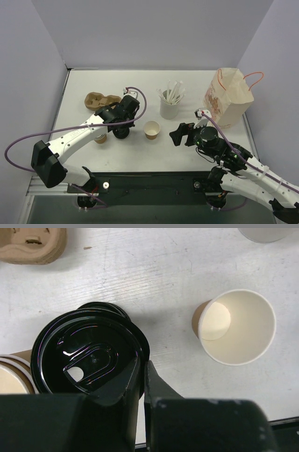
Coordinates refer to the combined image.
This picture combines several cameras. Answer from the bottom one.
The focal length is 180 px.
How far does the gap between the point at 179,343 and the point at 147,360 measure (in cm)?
16.4

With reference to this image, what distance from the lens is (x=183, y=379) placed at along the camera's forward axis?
31.4 centimetres

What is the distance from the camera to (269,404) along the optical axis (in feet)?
1.065

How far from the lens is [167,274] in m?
0.279

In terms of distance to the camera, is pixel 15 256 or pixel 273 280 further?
pixel 273 280

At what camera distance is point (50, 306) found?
0.945 feet

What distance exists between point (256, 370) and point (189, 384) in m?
0.116

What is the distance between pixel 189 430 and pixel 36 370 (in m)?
0.138

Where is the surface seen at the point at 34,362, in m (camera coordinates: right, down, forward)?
(-0.084, 0.015, 0.134)

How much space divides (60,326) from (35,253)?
14.1 cm

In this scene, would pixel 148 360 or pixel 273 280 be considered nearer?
pixel 148 360

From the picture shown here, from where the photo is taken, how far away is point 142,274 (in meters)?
0.279

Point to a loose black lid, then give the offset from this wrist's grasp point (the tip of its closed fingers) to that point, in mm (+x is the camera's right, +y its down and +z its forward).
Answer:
(89,354), offset (-42, -7, -4)

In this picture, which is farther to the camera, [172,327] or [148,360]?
[172,327]

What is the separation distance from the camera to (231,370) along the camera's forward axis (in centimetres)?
31.1

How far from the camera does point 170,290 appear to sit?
28.4 cm

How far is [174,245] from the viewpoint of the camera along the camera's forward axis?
0.271m

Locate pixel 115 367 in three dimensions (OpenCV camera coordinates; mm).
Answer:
(-28, 21, 154)
